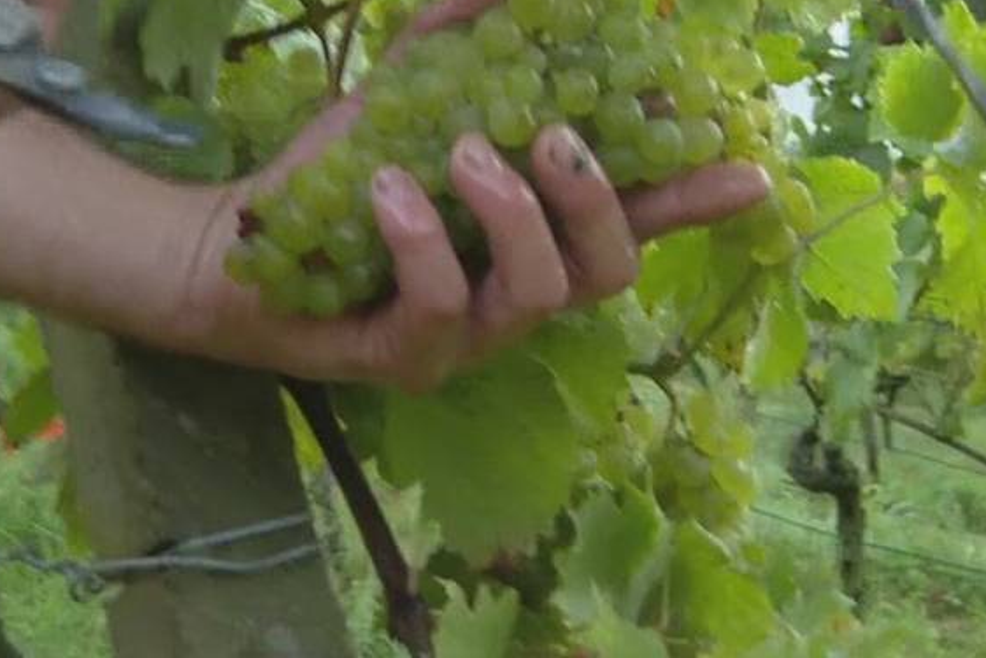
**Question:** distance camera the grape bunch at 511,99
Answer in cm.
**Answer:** Approximately 77.2 cm.

